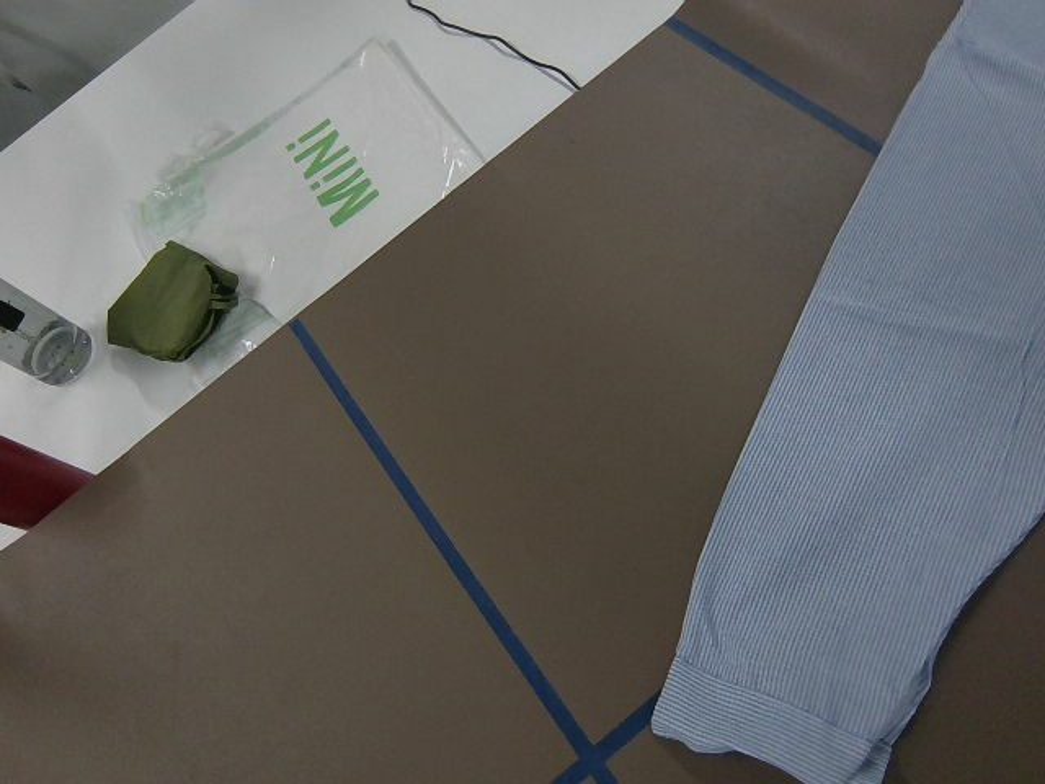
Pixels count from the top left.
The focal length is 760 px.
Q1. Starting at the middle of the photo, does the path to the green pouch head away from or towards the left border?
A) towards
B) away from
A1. A) towards

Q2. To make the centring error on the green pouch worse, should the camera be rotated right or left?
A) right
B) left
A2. A) right

